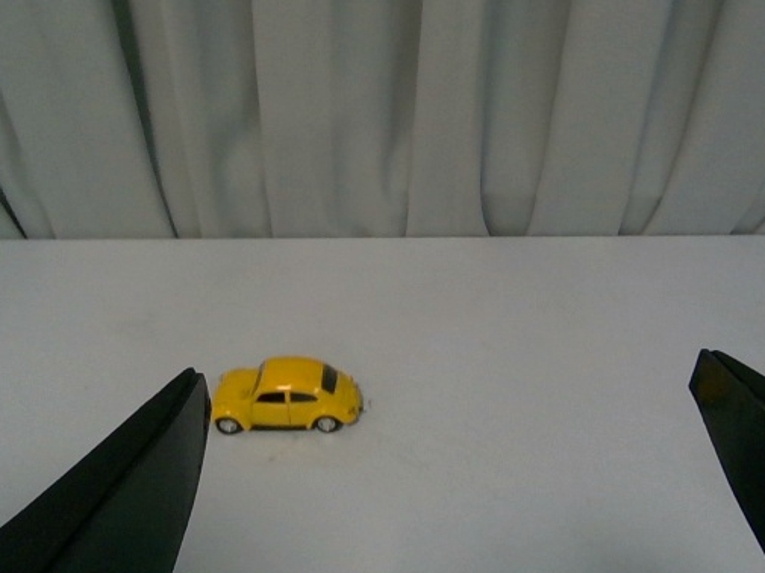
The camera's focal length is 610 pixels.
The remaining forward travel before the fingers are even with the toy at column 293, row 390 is 20 cm.
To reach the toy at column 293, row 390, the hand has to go left.
